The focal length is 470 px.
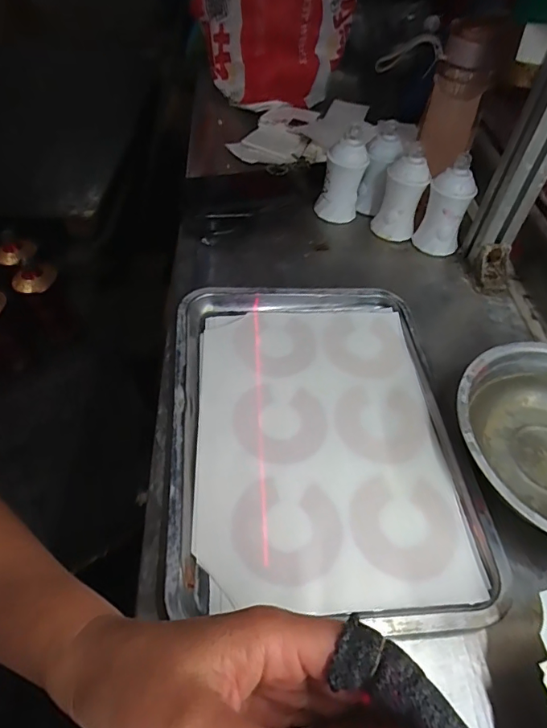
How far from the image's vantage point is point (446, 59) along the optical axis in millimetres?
585

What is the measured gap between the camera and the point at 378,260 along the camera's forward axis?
629mm

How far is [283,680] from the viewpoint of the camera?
0.614 feet

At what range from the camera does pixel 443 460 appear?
41.9 centimetres

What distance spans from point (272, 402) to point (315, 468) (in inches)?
3.11

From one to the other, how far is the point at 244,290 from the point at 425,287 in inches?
9.83

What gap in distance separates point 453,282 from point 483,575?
14.61 inches

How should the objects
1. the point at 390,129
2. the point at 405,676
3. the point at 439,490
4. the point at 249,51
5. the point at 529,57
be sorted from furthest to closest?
the point at 249,51
the point at 390,129
the point at 529,57
the point at 439,490
the point at 405,676

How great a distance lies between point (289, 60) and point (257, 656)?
0.906m

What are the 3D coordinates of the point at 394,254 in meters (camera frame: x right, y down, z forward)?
(0.166, -0.150, 0.639)

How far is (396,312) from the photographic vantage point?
20.81 inches

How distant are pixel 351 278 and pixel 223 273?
17.0 centimetres

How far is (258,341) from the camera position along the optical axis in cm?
49.5

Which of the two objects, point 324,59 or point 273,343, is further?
point 324,59

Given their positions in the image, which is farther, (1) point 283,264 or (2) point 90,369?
(2) point 90,369

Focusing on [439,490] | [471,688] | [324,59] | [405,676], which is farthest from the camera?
[324,59]

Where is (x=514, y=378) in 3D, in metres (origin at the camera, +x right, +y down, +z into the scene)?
(0.239, 0.015, 0.464)

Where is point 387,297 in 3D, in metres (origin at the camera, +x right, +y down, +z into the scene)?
(0.130, -0.076, 0.534)

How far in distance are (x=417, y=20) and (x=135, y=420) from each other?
43.41 inches

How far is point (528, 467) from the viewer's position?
42.8 cm

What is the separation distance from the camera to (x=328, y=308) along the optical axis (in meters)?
0.530

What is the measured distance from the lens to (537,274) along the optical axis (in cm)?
63.6

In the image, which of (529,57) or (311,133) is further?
(311,133)
